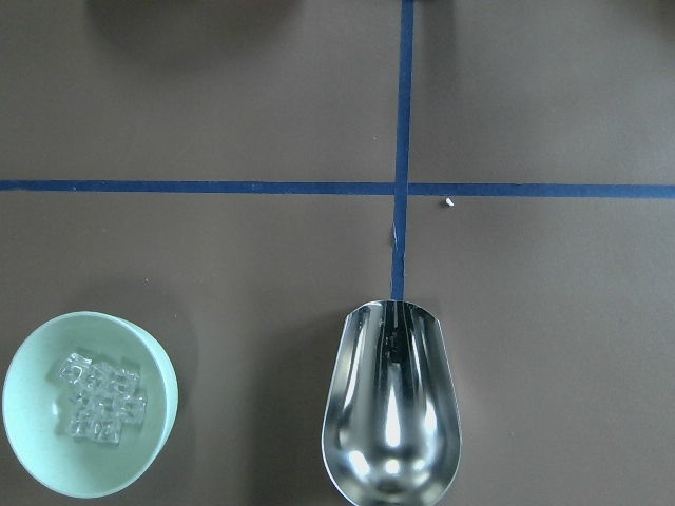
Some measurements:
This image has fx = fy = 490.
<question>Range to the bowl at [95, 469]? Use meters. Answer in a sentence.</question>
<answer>The depth is 0.384 m.</answer>
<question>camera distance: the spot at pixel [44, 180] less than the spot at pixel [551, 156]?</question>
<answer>No</answer>
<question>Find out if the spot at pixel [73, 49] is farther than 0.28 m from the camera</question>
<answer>Yes</answer>
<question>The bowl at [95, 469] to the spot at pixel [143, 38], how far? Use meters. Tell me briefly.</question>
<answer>Roughly 0.365 m.</answer>
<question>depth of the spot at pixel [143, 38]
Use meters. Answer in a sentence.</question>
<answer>I'd estimate 0.431 m.</answer>
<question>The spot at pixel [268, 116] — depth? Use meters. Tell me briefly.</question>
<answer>Approximately 0.411 m.</answer>
